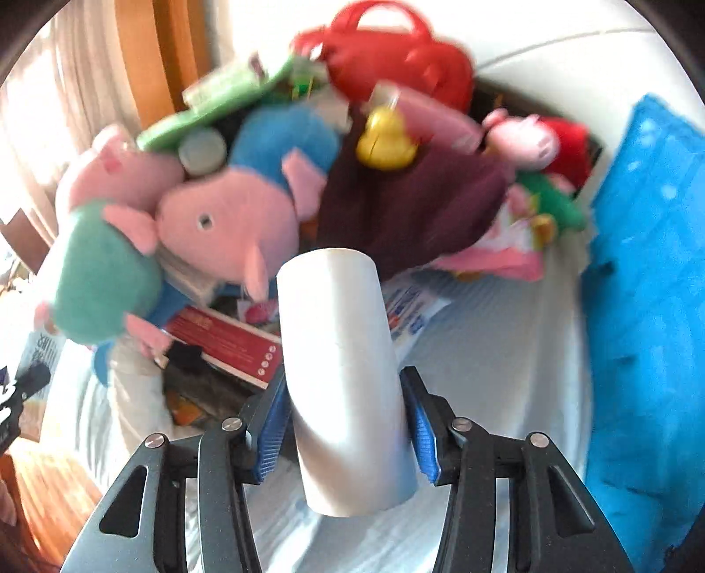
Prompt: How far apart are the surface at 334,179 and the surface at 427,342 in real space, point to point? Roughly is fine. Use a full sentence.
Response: Measured in 3D, the distance from the surface at 334,179 to the surface at 427,342 is 158 mm.

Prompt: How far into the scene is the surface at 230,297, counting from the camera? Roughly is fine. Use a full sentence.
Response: The range from the camera to the surface at 230,297 is 204 mm.

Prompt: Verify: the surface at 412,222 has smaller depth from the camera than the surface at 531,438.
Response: No.

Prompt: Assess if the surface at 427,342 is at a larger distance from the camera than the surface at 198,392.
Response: Yes.

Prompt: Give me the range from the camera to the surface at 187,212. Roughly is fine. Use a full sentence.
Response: The estimated depth of the surface at 187,212 from the camera is 149 mm.

